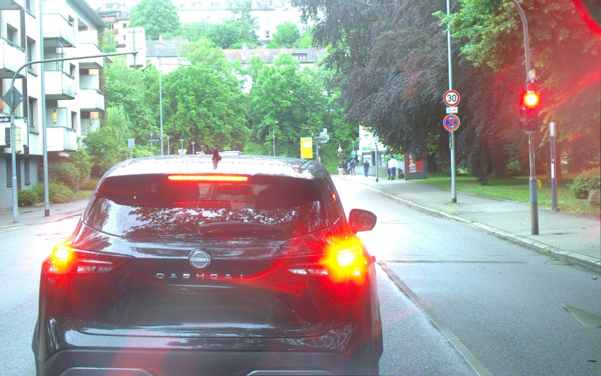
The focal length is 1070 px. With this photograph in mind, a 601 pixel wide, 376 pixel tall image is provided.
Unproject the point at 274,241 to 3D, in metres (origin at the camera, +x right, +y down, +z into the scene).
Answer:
(-0.12, 0.27, 5.15)

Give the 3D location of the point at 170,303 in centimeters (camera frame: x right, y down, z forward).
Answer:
(-61, 56, 512)

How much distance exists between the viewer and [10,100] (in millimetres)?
39582

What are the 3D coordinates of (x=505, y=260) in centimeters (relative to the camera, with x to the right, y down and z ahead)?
(352, 129, 1824)

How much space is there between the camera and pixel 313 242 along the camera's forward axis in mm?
5193

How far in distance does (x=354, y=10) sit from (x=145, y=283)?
5837 centimetres

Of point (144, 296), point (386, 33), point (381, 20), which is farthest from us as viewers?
point (381, 20)

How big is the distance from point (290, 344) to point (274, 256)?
0.42 meters

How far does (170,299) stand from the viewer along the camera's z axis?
513 cm

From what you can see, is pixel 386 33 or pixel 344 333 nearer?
pixel 344 333

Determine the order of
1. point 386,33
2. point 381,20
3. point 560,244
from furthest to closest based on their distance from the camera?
point 381,20 > point 386,33 > point 560,244

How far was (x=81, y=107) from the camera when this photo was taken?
6174cm

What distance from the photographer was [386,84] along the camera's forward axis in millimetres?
63222

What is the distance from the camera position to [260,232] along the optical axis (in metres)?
5.18

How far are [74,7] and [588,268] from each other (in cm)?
4247

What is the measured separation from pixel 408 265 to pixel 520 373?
8929mm

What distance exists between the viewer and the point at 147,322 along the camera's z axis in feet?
16.8

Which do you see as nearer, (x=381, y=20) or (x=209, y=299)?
(x=209, y=299)

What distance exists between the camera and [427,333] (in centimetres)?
1013

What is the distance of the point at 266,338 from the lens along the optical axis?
16.7ft

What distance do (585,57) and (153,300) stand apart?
102ft

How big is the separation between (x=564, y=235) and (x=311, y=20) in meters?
43.1

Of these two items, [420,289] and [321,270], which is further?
[420,289]
